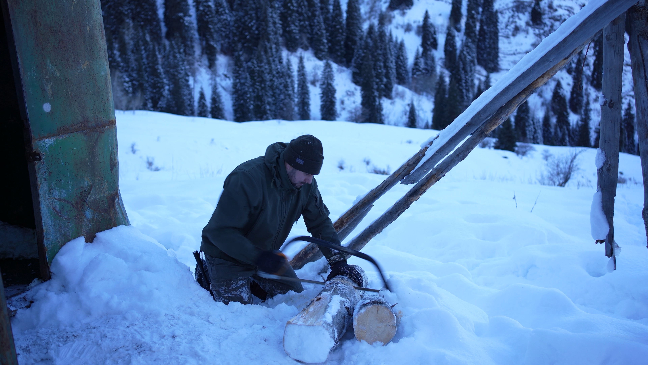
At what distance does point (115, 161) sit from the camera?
269cm

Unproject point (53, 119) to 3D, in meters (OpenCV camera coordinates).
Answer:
(-1.69, -0.39, 2.23)

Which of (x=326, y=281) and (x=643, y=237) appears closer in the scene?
(x=326, y=281)

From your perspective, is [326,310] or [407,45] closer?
[326,310]

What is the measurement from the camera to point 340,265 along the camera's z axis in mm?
2650

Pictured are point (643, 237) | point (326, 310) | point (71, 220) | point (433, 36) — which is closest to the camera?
point (326, 310)

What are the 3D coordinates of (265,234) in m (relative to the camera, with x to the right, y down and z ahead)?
(-0.42, 0.38, 2.57)

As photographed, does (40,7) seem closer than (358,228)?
Yes

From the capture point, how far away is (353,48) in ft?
141

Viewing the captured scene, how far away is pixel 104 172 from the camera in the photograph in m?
2.57

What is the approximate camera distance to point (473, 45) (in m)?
48.7

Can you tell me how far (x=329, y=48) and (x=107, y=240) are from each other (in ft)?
146

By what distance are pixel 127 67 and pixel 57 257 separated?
31.0 meters

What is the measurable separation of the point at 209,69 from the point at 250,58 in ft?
15.2

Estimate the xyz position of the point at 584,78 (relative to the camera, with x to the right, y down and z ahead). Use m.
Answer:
(32.95, -13.07, 45.06)

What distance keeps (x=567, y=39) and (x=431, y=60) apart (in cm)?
4682

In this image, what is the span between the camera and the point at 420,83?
4425 centimetres

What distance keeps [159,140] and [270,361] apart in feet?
37.1

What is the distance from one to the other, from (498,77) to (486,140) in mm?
32777

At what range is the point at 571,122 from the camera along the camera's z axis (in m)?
41.9

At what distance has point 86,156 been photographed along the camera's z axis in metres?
2.44

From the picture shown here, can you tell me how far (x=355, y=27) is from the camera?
142ft

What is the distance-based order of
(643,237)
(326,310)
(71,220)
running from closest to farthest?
1. (326,310)
2. (71,220)
3. (643,237)
